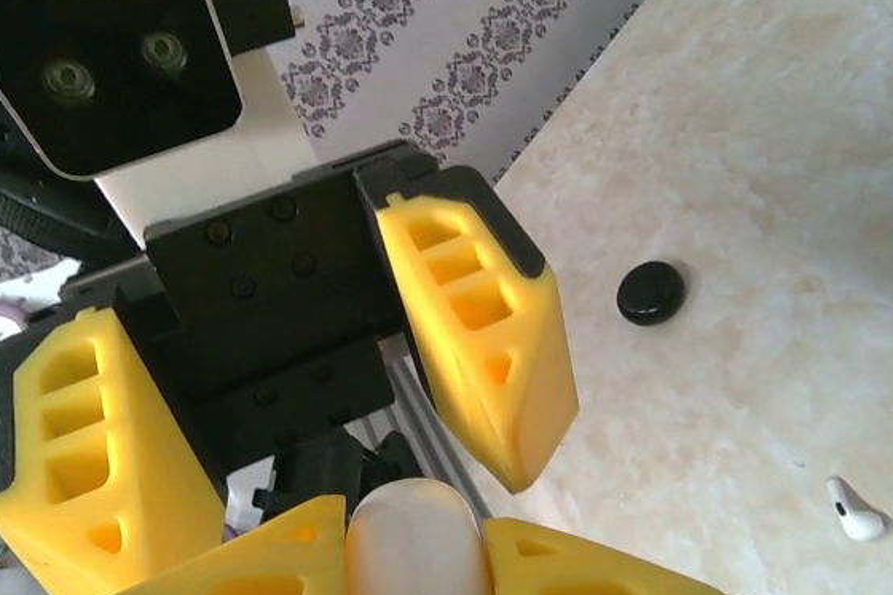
**If the rule is 'grab the white bud at (x=855, y=514) unless it is closer to the camera than the black bud at (x=651, y=292)', should the white bud at (x=855, y=514) be grabbed?
Options: yes | no**
no

**If the gripper traveled in a straight line from the camera to each object, which trip would be longer, the white bud at (x=855, y=514) or the black bud at (x=651, y=292)?
Options: the black bud | the white bud**
the black bud

**If this photo were flipped left-to-right, would the black bud at (x=651, y=292) be to the right or left of the white bud at (x=855, y=514)?
Options: right | left**
right

**In the camera view, which side of the black bud at (x=651, y=292), left or right, faces away from the gripper?
Options: left | right**
right

**If rows were numbered upward starting from the bottom edge, which of the white bud at (x=855, y=514) or the black bud at (x=651, y=292) would be in a lower-numbered row?
Options: the white bud | the black bud**
the white bud

**Moving the white bud at (x=855, y=514) which way, right or left, would make it less off-centre in the picture?
Options: right | left**
left

